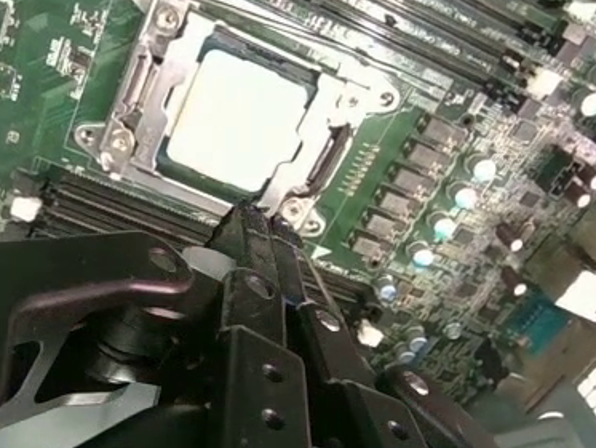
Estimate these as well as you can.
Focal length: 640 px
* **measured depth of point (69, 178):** 233 mm
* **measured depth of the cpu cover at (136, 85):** 216 mm
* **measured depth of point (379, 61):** 230 mm
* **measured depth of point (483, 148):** 251 mm
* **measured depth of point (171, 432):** 78 mm
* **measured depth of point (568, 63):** 222 mm
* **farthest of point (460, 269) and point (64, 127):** Point (460, 269)
